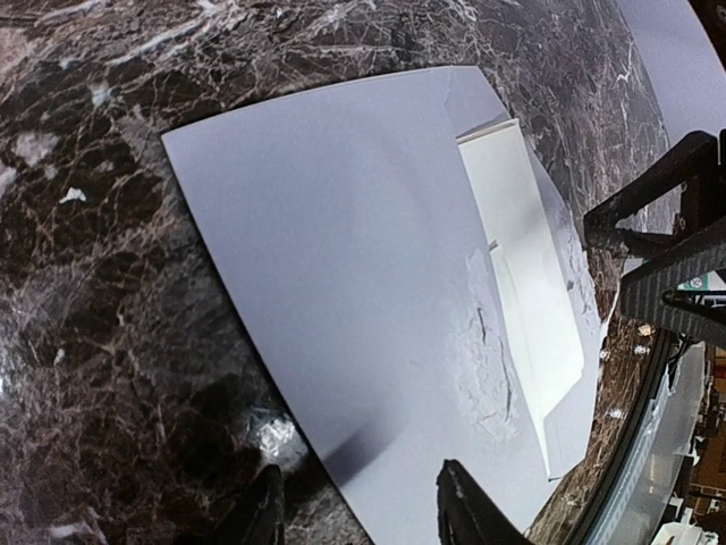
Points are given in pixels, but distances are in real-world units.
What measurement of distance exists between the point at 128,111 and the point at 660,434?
0.548 meters

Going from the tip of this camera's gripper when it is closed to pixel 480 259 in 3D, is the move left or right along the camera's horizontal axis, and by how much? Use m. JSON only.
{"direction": "right", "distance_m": 0.042}

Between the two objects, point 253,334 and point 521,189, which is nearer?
point 253,334

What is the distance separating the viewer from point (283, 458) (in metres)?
0.096

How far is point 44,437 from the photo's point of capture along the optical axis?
0.064m

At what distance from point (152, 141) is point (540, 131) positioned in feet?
0.571

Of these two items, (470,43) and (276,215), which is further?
(470,43)

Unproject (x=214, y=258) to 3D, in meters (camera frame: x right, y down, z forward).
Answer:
(-0.032, -0.004, 0.088)

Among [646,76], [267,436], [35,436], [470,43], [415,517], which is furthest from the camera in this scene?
[646,76]

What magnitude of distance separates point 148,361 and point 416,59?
0.426ft

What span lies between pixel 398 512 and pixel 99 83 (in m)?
0.152

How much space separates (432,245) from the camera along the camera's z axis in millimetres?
120

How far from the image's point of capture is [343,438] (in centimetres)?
10.4

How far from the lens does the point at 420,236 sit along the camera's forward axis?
11.7cm

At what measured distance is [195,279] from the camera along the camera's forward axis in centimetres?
8.6

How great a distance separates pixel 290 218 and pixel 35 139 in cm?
6.7

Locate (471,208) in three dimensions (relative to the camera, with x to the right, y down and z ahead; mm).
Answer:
(41, -23, 131)

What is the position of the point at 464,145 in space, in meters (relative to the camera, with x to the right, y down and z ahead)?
(0.040, -0.046, 0.132)

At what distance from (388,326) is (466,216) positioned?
4.9 centimetres

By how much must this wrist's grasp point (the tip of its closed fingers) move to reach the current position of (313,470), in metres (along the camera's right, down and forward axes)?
(-0.014, 0.002, 0.009)

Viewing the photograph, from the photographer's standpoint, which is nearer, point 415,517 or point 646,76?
point 415,517

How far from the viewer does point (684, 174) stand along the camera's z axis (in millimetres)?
123

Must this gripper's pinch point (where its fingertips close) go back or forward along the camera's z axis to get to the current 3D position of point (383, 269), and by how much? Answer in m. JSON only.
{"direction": "forward", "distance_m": 0.018}

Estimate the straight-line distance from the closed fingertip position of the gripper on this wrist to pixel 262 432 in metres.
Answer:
0.029

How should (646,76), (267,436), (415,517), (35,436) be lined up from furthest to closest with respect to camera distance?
(646,76) > (415,517) > (267,436) > (35,436)

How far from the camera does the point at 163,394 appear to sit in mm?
81

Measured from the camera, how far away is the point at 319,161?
101 mm
